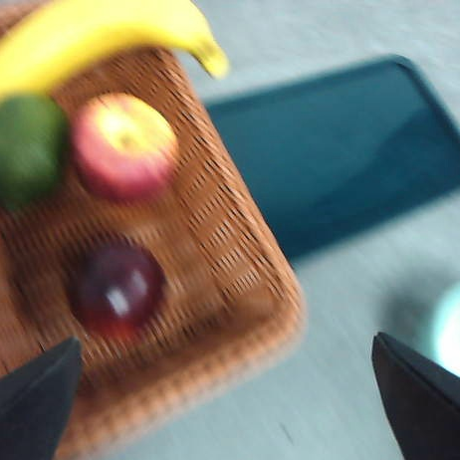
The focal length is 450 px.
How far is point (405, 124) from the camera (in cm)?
46.2
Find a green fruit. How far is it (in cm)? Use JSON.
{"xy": [23, 149], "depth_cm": 29.1}
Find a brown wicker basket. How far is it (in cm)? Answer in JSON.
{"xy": [202, 229], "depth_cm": 34.4}
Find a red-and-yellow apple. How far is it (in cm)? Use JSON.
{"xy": [123, 144], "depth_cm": 29.4}
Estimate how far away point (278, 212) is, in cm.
38.8
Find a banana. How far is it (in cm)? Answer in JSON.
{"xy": [73, 41], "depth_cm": 31.6}
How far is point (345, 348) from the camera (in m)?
0.360
